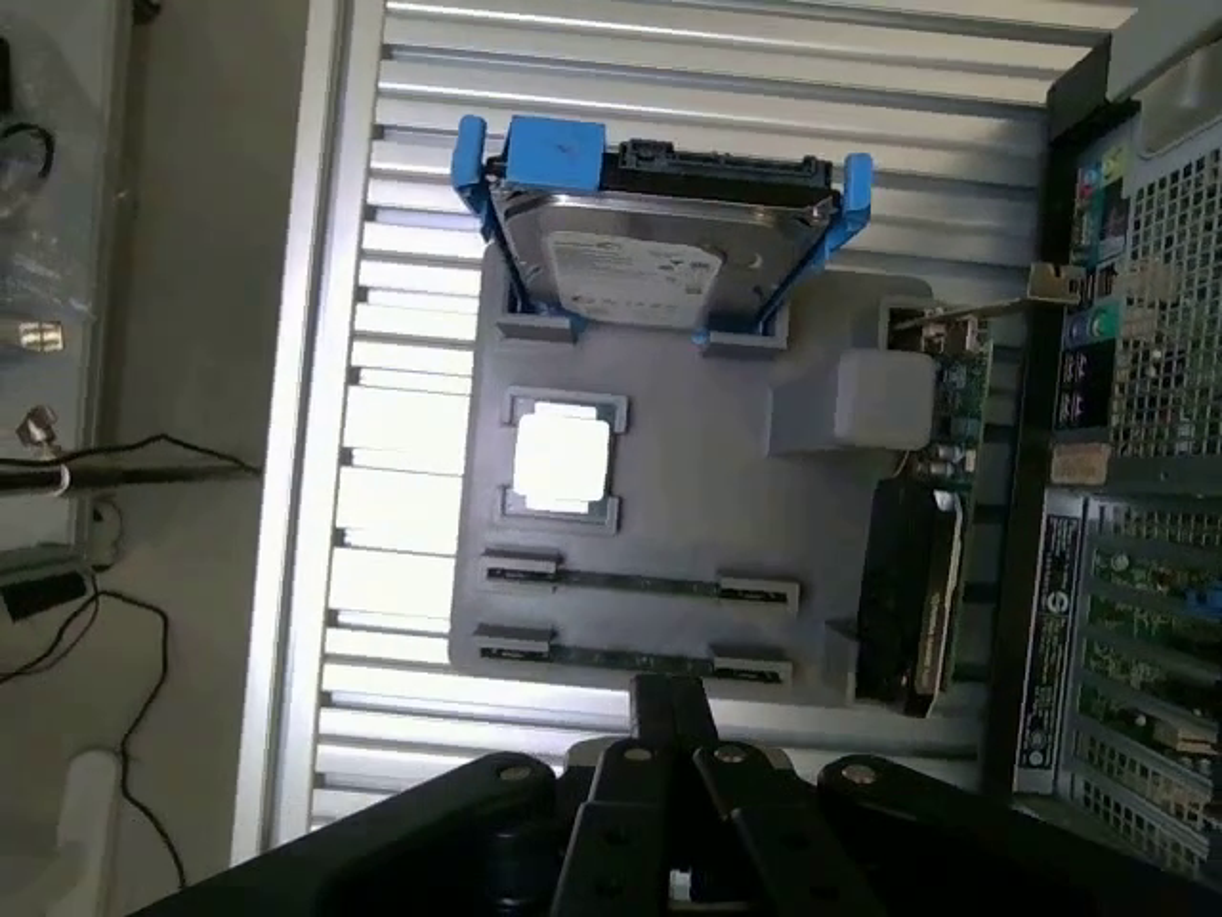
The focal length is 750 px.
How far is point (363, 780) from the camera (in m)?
0.371
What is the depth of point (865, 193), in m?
0.200
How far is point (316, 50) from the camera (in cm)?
36.5
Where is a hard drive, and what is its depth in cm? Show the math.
Position in the image: (642, 234)
Opposite edges: (471, 208), (832, 250)
Apparent size = sqrt((832 - 471)^2 + (250 - 208)^2) = 363 px
Physical size ≈ 11.1 cm
Depth = focal length * physical size / apparent size = 750 * 11.1 / 363 = 22.9 cm
